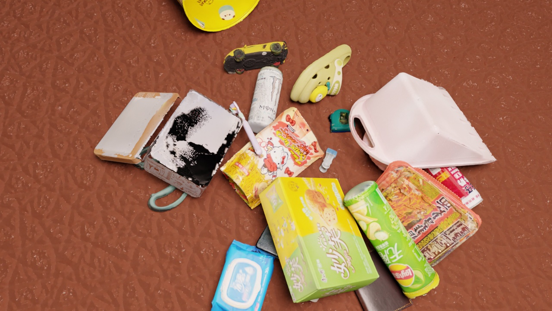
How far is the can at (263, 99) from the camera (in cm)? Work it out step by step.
Edge pixels: (272, 66), (257, 133)
Actual size ≈ 15.1 cm
Size in the image = √((272 - 257)² + (133 - 66)²) = 69 px
Focal length ≈ 400 px
Depth = focal length · actual size / size in the image = 400 · 15.1 / 69 = 87.5 cm
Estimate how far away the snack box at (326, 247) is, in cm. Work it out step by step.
Edge pixels: (299, 177), (337, 293)
Actual size ≈ 22.2 cm
Size in the image = √((337 - 299)² + (293 - 177)²) = 122 px
Depth = focal length · actual size / size in the image = 400 · 22.2 / 122 = 72.8 cm
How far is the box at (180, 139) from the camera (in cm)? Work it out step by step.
Edge pixels: (121, 112), (219, 167)
Actual size ≈ 22.5 cm
Size in the image = √((219 - 121)² + (167 - 112)²) = 112 px
Depth = focal length · actual size / size in the image = 400 · 22.5 / 112 = 80.4 cm
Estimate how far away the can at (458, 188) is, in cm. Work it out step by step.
Edge pixels: (429, 168), (474, 207)
Actual size ≈ 12.4 cm
Size in the image = √((474 - 429)² + (207 - 168)²) = 60 px
Depth = focal length · actual size / size in the image = 400 · 12.4 / 60 = 82.7 cm
